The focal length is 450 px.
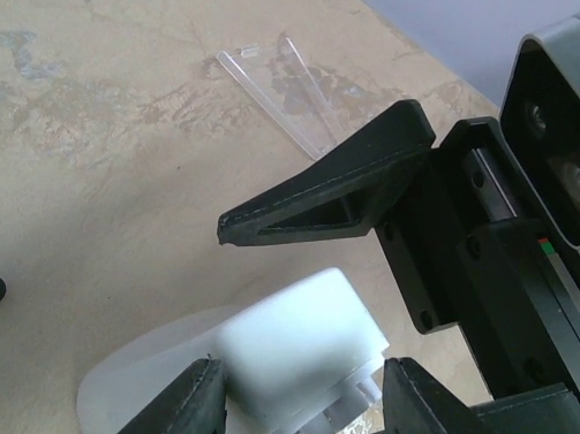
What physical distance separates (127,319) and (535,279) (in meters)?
0.234

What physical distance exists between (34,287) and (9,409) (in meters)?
0.069

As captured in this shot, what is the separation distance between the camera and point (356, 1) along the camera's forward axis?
0.563m

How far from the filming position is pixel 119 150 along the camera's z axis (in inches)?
13.34

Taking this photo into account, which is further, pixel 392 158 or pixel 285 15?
pixel 285 15

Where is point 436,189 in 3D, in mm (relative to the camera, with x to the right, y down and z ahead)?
(55, -10, 168)

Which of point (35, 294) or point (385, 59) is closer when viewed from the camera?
point (35, 294)

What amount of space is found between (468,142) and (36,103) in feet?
1.025

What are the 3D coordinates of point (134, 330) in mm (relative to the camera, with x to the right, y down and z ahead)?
(-96, 71, 278)

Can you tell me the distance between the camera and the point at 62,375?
25.2cm

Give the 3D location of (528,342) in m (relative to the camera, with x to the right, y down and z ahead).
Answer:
(0.069, 0.036, 0.127)

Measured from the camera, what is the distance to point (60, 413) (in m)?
0.243

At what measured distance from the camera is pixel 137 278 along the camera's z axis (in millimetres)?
295

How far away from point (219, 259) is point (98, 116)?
0.147 m

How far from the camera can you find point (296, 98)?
434 mm

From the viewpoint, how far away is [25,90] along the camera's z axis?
1.109 feet

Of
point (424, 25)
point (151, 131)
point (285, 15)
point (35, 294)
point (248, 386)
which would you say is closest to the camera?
point (248, 386)

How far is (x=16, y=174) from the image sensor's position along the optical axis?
0.994 ft

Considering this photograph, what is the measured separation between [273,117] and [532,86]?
0.318 metres

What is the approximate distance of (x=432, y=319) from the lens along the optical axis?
17.1 cm

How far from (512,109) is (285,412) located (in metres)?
0.096

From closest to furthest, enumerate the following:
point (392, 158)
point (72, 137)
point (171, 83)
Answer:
point (392, 158)
point (72, 137)
point (171, 83)

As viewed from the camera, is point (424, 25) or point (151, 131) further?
point (424, 25)
